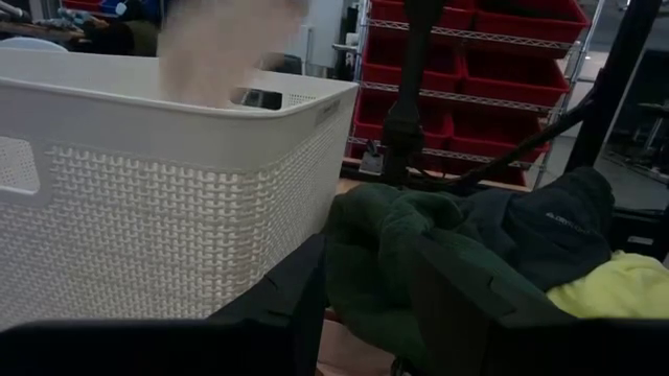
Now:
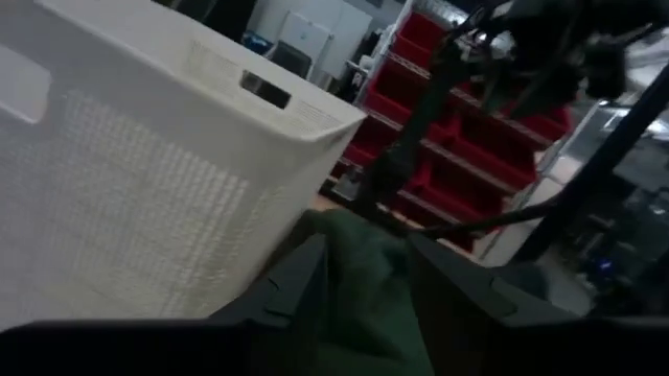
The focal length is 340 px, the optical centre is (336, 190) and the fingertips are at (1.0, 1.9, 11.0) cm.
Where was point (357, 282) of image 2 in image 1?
[393, 242]
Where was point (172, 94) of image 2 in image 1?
[136, 116]
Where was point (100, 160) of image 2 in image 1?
[101, 206]
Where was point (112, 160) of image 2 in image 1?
[110, 202]
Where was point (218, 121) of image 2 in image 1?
[187, 124]
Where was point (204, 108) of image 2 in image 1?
[169, 117]
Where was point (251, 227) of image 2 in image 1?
[263, 218]
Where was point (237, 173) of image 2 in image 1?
[224, 170]
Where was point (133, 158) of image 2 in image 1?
[126, 193]
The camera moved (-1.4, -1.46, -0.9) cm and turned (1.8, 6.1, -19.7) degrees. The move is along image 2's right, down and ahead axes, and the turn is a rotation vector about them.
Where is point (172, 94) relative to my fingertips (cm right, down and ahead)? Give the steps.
Same point in image 1: (136, 116)
Lens distortion: small
With the camera's turn undone = (136, 116) rotated by (-1.8, -6.1, 19.7) degrees = (125, 50)
Shift in x = 125 − 172 = -47 px
Pixels from centre = 125 − 336 = -211 px
Depth = (focal length × move right − pixels from centre × move ahead) ÷ shift = (340 × (-1.4) − (-211) × (-0.9)) ÷ (-47) = (-476 − 189.9) ÷ (-47) = -665.9 ÷ (-47) = 14.2 cm
Right of the camera = (x − centre x) × depth ÷ focal length = (172 − 336) × 14.2 ÷ 340 = -6.8 cm
Down from the camera = (y − centre y) × depth ÷ focal length = (94 − 190) × 14.2 ÷ 340 = -4.0 cm
From the fingertips = (right, down, depth) − fingertips = (-6.8, -4.0, 14.2) − (1.0, 1.9, 11.0) = (-7.8, -5.9, 3.2) cm
If I closed now, would that point be between the fingertips? no
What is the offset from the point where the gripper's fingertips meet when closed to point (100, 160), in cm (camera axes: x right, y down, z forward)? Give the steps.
Same point in image 1: (101, 206)
Lens distortion: small
With the camera's turn undone = (101, 206) rotated by (-1.8, -6.1, 19.7) degrees = (52, 125)
Shift in x = 52 − 100 = -48 px
Pixels from centre = 52 − 336 = -284 px
Depth = (focal length × move right − pixels from centre × move ahead) ÷ shift = (340 × (-1.4) − (-284) × (-0.9)) ÷ (-48) = (-476 − 255.6) ÷ (-48) = -731.6 ÷ (-48) = 15.2 cm
Right of the camera ≈ -10.7 cm
Down from the camera ≈ -1.4 cm
From the fingertips = (right, down, depth) − fingertips = (-10.7, -1.4, 15.2) − (1.0, 1.9, 11.0) = (-11.7, -3.3, 4.2) cm
If I closed now, would that point be between the fingertips? no
